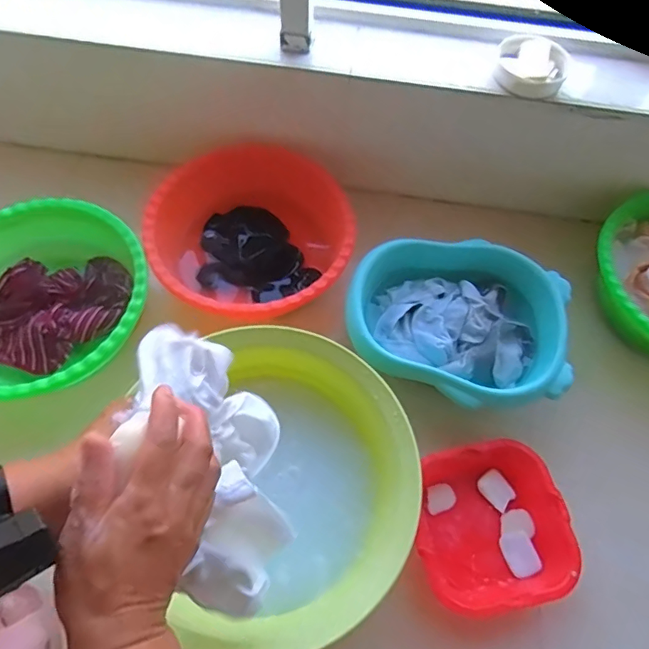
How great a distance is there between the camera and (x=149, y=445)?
306 millimetres

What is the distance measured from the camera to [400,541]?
521 mm

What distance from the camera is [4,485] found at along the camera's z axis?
0.943 feet

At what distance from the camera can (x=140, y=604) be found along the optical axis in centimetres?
28.0

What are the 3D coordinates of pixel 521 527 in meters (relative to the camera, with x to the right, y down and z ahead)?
(0.254, 0.263, 0.642)

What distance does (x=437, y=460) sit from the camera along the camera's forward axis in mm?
636

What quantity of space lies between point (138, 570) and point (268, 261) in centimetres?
57.3

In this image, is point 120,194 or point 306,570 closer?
point 306,570

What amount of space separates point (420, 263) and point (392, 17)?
38.6cm

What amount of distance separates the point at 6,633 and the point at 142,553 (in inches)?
15.85

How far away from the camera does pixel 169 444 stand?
309mm

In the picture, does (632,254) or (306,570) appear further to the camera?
(632,254)

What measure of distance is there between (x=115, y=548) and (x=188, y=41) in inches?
36.70

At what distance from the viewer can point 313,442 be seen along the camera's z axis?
643mm

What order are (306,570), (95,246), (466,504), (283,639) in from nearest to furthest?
(283,639), (306,570), (466,504), (95,246)

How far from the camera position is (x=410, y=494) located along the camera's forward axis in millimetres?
542

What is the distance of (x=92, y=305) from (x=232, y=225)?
0.255 meters

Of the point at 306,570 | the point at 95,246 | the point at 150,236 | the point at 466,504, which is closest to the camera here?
the point at 306,570

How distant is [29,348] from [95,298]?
0.110 m

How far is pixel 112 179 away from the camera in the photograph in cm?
102.0

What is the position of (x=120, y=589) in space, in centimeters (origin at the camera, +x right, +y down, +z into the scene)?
(-11.0, 14.3, 27.0)

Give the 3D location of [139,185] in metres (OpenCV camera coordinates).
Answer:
(-0.371, -0.278, 1.005)

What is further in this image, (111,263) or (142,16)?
(142,16)
